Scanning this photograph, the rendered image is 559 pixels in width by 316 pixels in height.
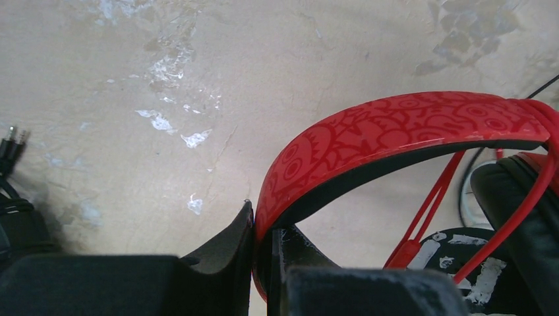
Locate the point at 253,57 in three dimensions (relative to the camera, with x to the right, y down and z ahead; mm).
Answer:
(-30, -101, 276)

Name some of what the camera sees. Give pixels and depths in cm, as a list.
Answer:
- patterned red headband (395, 125): 8.8 cm

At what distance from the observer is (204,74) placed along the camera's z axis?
0.28 meters

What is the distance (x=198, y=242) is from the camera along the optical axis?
0.31m

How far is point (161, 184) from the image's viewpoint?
292 millimetres

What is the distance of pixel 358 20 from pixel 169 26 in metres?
0.18

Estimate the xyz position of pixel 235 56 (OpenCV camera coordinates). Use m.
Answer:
(-0.048, -0.101, 0.275)

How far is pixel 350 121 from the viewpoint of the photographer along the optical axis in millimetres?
97

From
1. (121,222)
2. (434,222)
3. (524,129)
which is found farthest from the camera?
(434,222)

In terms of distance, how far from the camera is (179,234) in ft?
0.99

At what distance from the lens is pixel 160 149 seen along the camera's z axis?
0.938 ft

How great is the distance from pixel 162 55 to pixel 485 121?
0.27 metres

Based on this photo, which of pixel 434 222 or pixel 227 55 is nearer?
pixel 227 55

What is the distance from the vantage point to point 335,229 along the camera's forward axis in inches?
12.34

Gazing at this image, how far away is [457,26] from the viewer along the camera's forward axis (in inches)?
11.14

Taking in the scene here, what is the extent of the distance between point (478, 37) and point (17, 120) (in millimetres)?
466

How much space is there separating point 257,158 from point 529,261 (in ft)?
0.73

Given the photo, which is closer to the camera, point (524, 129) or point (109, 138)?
point (524, 129)
